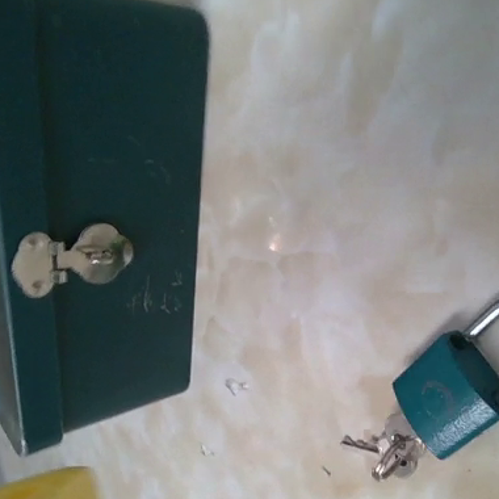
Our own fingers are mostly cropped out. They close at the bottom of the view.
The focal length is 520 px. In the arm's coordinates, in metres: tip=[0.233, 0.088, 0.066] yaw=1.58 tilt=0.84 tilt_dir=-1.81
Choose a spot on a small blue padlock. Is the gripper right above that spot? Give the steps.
Small blue padlock: at (451, 394)
Spot straight below the gripper: (464, 411)
Gap right in the picture ≈ -0.004 m
Gap up in the picture ≈ 0.003 m
Picture right, in the arm's axes = (cos(yaw), sin(yaw)) = (cos(1.58), sin(1.58)) = (-0.009, 1.000)
Picture up, in the arm's axes = (-sin(yaw), cos(yaw)) = (-1.000, -0.009)
Move = gap right · picture right + gap up · picture up = -0.004 · (-0.009, 1.000) + 0.003 · (-1.000, -0.009) = (-0.003, -0.004) m
Target = tip + move = (0.233, 0.088) + (-0.003, -0.004) = (0.230, 0.084) m
Distance to move = √((-0.003)² + (-0.004)²) = 0.005 m
Lined up (within 0.02 m)? 0.005 < 0.02, so yes
